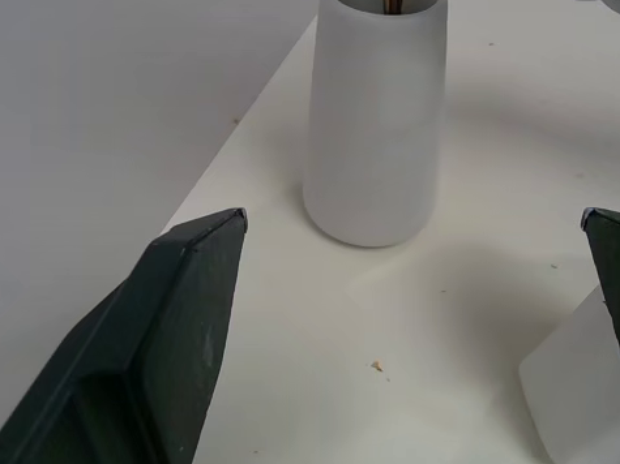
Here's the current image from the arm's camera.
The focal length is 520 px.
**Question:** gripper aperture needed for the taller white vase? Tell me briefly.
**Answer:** Looks like 6.8 centimetres.

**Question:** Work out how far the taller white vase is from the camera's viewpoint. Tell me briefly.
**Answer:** Estimated at 24.0 centimetres.

